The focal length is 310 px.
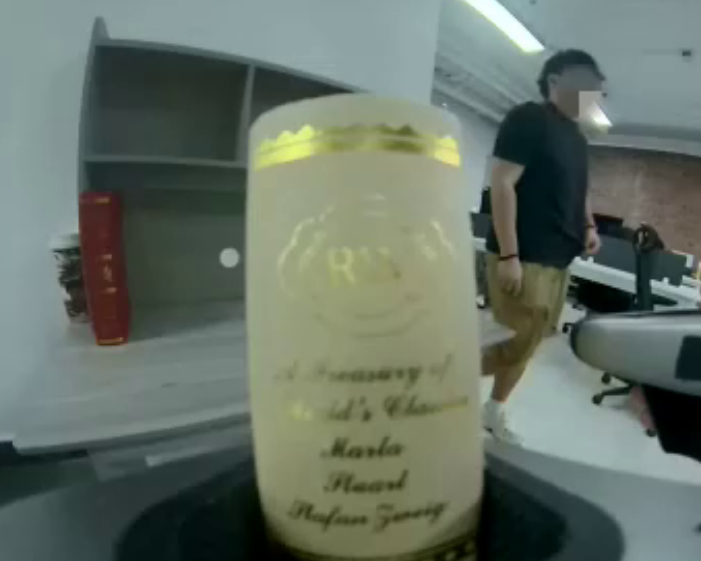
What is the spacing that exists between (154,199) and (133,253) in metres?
0.129

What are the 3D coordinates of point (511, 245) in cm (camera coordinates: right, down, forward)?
(53.8, -12.1, 96.1)

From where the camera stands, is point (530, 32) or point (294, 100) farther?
point (530, 32)

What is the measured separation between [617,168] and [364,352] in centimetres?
578.0

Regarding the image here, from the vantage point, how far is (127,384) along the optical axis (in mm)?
399

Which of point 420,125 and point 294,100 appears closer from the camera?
point 420,125

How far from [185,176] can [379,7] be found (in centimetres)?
76.2

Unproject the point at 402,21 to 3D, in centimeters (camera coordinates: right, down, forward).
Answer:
(15.2, -83.3, 83.0)

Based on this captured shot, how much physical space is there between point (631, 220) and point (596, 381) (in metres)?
3.529

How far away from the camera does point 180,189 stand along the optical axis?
65.1cm

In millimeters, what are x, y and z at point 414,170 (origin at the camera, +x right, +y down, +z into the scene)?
(15, -27, 72)

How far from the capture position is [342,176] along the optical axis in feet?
0.226

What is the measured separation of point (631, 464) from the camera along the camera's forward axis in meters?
1.015

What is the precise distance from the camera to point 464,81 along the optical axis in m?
3.528

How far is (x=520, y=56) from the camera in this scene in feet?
8.948

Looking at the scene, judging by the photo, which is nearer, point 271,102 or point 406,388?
point 406,388

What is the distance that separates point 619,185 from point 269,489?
5.733 metres

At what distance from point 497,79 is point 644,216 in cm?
293.1

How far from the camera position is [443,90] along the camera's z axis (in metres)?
3.562

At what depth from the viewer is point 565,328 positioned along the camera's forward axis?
102.56 inches

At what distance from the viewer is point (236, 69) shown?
55.9cm

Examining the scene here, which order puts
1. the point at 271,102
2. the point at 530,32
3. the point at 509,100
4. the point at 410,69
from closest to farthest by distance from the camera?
the point at 271,102 → the point at 410,69 → the point at 530,32 → the point at 509,100

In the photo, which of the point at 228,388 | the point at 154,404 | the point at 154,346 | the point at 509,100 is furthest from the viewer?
the point at 509,100
